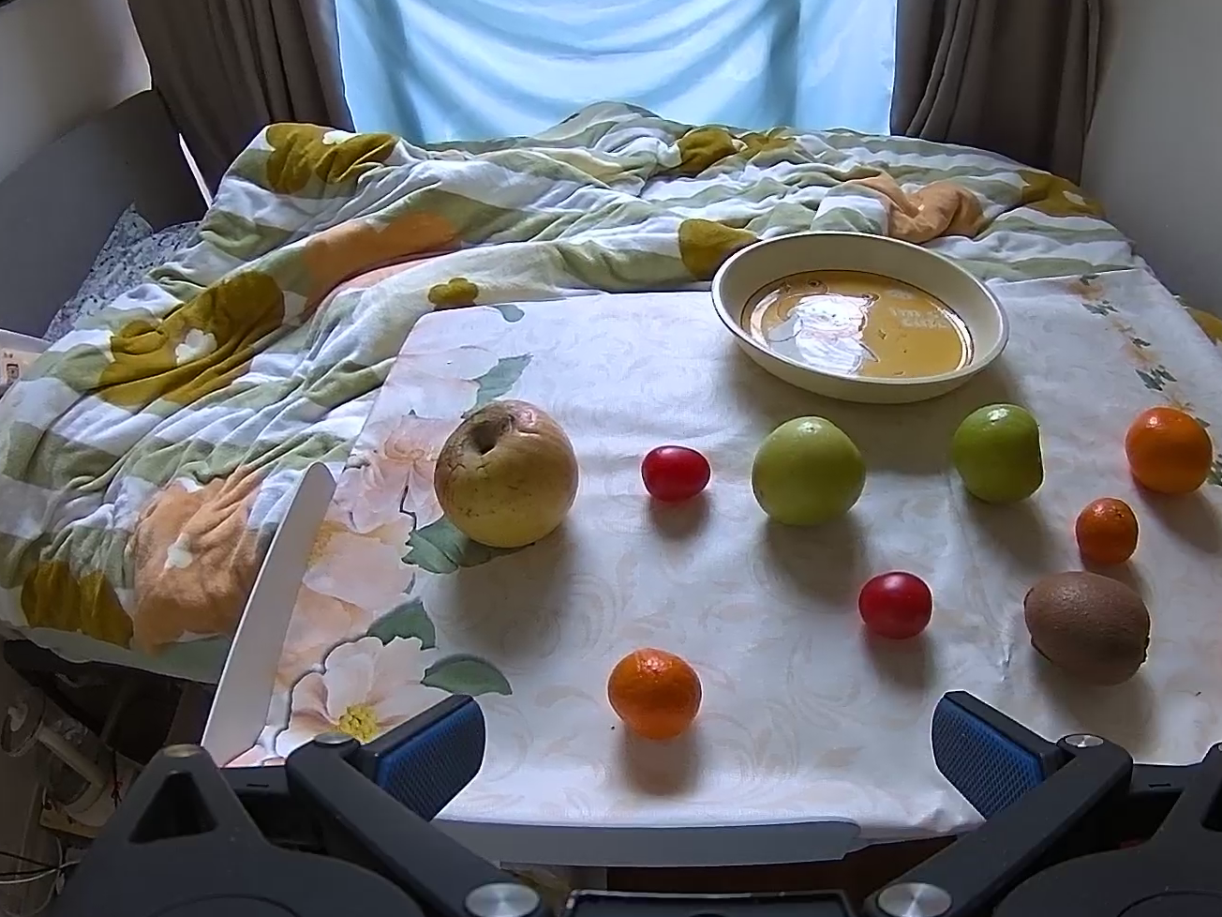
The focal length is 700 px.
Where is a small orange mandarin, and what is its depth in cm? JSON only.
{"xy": [652, 688], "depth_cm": 26.2}
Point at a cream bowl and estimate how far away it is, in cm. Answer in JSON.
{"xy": [767, 261], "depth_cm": 48.4}
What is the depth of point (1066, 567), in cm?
33.0
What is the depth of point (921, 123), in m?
1.324
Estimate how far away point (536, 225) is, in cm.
92.9
